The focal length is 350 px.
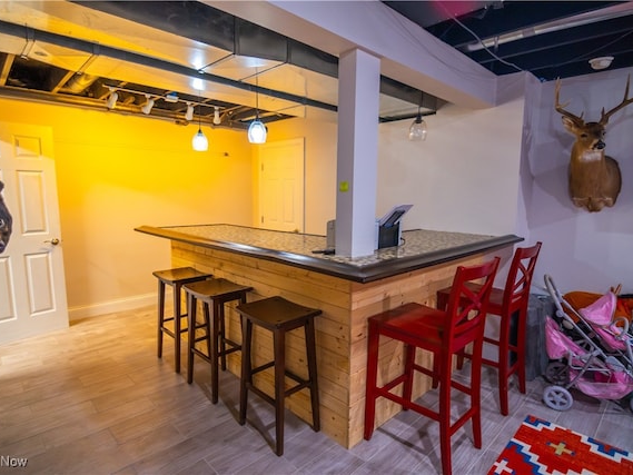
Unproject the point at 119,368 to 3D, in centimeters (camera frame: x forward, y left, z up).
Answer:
(291, 160, -107)

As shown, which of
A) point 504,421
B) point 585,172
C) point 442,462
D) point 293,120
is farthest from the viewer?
point 293,120

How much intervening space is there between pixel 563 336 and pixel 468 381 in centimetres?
75

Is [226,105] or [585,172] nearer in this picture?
[585,172]

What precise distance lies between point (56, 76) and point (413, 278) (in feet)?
10.9

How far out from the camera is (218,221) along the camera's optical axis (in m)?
5.17

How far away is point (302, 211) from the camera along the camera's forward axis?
4.72 meters

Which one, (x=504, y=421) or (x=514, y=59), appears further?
(x=514, y=59)

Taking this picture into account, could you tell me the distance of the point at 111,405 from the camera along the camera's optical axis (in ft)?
7.93

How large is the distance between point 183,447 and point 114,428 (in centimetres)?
50

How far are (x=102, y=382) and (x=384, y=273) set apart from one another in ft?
7.76

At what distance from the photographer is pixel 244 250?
228cm

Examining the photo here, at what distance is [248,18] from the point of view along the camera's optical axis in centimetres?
159

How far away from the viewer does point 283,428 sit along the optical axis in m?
1.97

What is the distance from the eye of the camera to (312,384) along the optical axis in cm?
208

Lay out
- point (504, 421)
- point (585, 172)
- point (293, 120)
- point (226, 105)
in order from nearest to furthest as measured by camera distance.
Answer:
point (504, 421) → point (585, 172) → point (226, 105) → point (293, 120)

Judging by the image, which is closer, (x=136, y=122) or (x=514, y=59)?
(x=514, y=59)

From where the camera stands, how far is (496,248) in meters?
2.67

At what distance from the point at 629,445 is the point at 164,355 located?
336 centimetres

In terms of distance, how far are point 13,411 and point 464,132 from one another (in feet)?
13.2

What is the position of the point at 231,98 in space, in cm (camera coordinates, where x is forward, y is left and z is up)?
(299, 71, 117)

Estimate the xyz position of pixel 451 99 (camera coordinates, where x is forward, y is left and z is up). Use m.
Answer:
(2.80, -1.07, 1.10)

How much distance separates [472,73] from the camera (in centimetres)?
270
